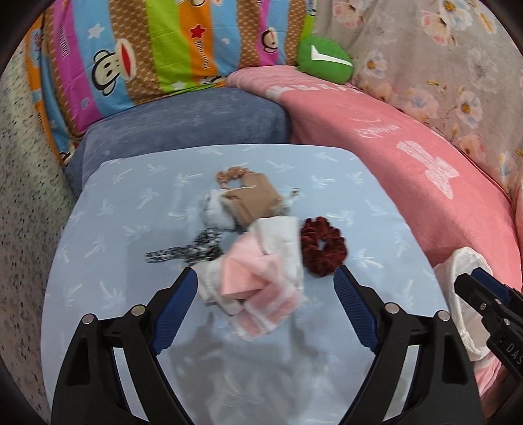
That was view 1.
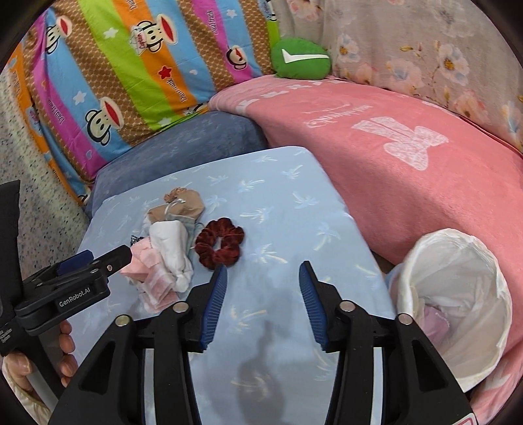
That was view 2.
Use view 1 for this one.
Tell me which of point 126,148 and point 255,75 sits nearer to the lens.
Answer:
Point 126,148
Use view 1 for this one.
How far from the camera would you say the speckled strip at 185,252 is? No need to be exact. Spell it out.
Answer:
Two hundred forty-two millimetres
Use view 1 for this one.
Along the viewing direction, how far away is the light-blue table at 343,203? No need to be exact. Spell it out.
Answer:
Three hundred forty-one millimetres
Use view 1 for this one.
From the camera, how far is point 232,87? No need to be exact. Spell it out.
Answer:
Seven hundred ninety-seven millimetres
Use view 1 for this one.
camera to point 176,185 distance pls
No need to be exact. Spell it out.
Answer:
Three hundred twenty-nine millimetres
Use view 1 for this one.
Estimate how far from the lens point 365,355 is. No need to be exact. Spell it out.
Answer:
One hundred seventy-five millimetres
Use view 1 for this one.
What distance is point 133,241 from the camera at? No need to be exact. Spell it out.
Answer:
Two hundred forty-nine millimetres
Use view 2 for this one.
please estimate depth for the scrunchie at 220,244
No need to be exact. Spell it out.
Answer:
Three hundred thirteen millimetres
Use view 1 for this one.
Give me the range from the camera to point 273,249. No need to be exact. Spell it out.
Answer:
One hundred ninety-seven millimetres
